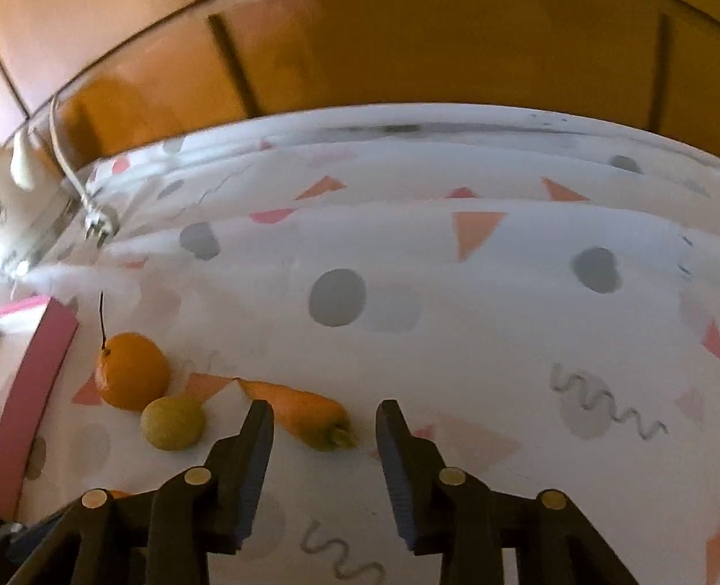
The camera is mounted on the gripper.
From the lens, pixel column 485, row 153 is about 0.227 meters away.
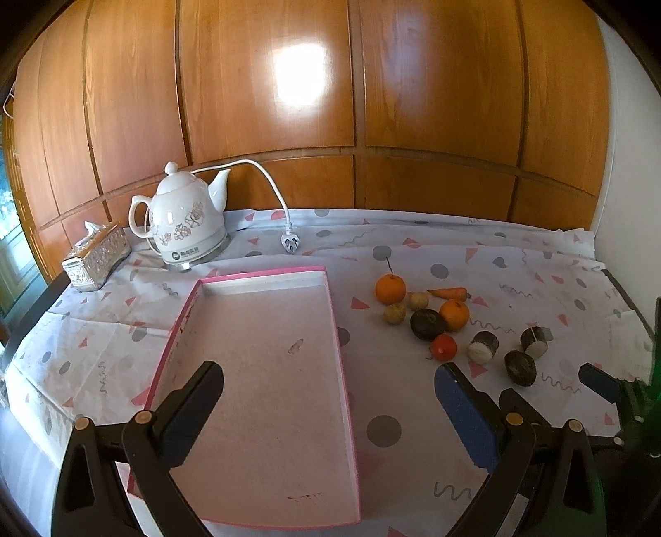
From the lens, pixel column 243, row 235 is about 0.499 meters away.
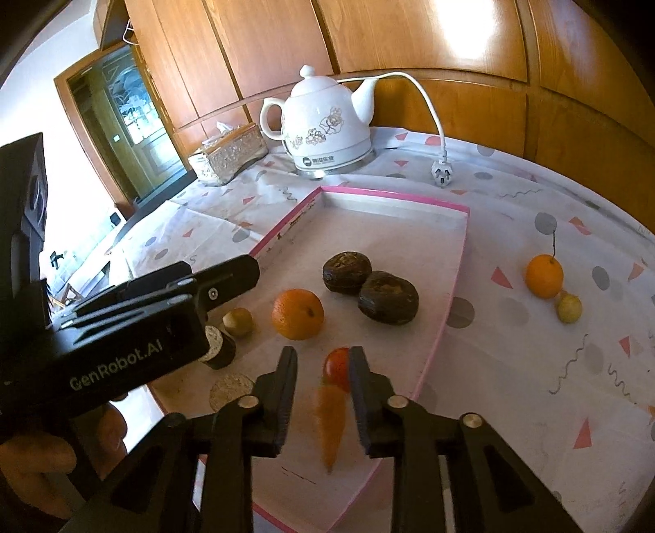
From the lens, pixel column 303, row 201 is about 0.283 meters away.
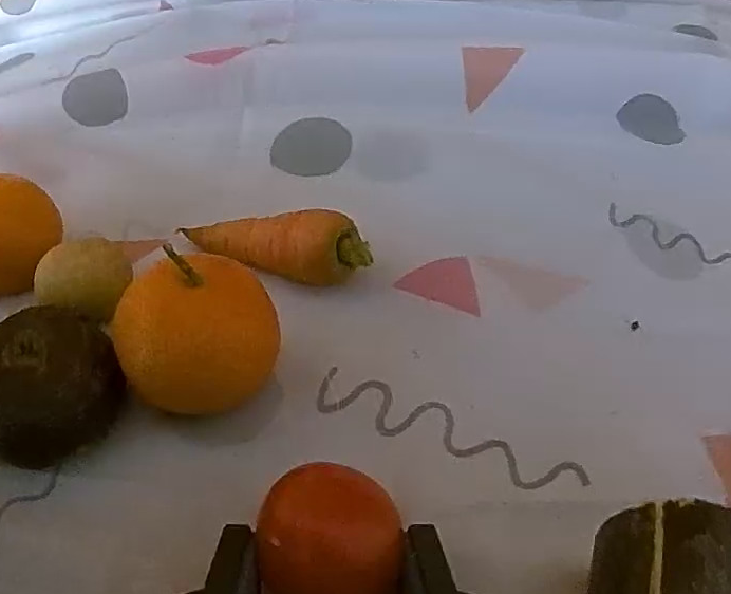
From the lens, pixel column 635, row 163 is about 0.228 meters away.
